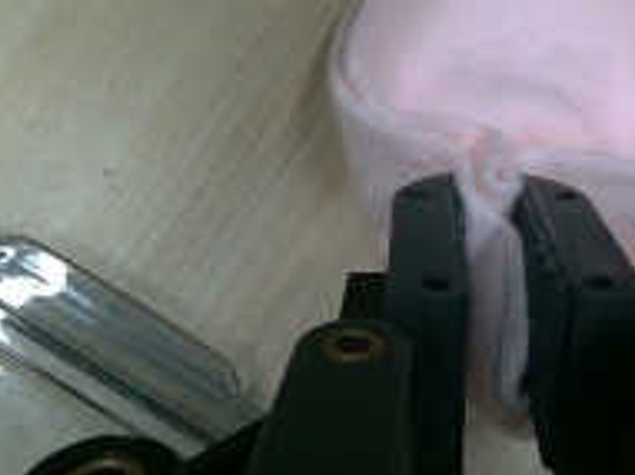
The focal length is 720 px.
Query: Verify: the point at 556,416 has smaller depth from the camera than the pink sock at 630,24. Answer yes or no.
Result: yes
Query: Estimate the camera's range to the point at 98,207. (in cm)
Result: approx. 12.3cm
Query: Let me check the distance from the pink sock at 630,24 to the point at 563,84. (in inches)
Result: approx. 0.6in
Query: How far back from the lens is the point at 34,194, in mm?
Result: approx. 124mm
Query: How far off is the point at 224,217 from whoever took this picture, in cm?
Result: approx. 12.2cm
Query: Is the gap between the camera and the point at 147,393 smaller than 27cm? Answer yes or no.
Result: yes
